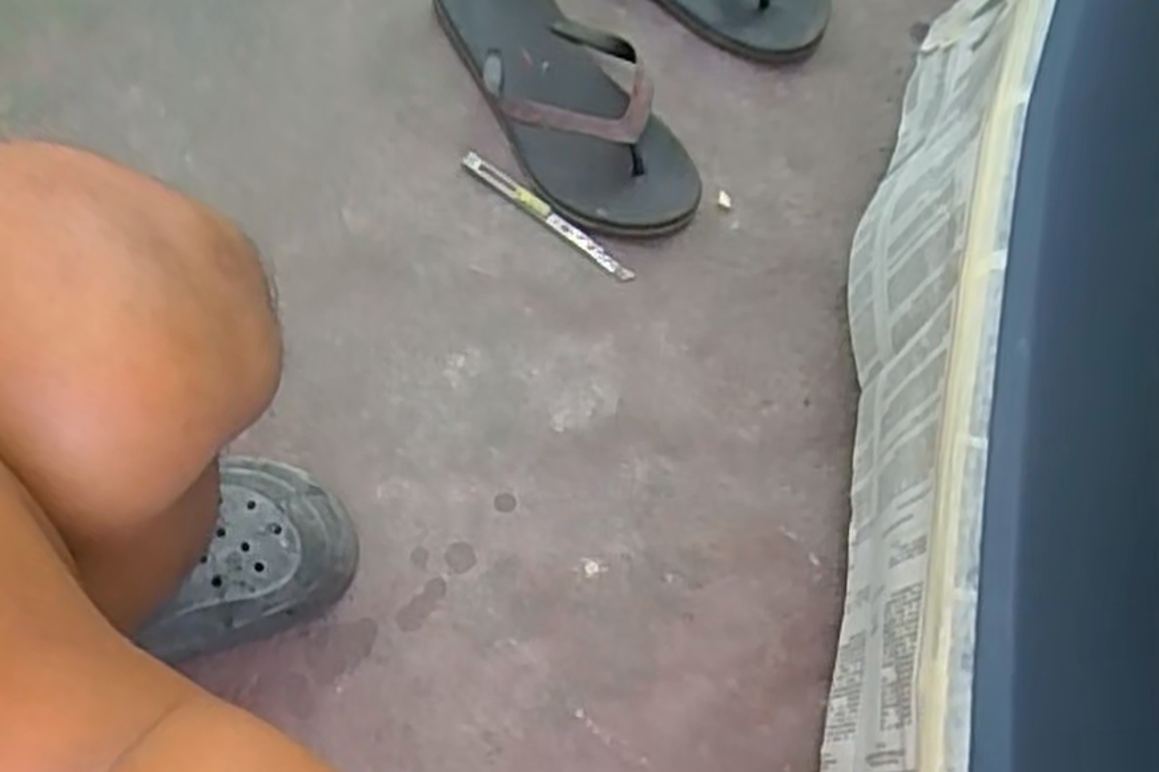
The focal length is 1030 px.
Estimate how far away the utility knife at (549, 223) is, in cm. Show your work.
Edge pixels: (464, 156), (632, 278)
Physical size across the line of sight ≈ 14.5 cm
Apparent size = √((632 - 464)² + (278 - 156)²) = 208 px
Distance = focal length · physical size / apparent size = 1030 · 14.5 / 208 = 71.8 cm
